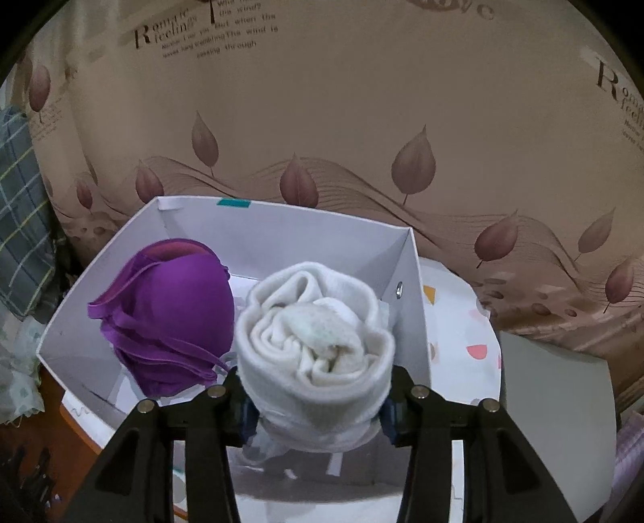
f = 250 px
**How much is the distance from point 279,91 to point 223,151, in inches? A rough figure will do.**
5

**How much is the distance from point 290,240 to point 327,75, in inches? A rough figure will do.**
8

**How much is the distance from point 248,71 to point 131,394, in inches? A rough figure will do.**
15

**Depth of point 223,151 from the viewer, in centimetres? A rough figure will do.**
31

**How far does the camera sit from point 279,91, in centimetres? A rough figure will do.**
22

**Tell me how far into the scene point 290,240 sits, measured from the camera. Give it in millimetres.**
263

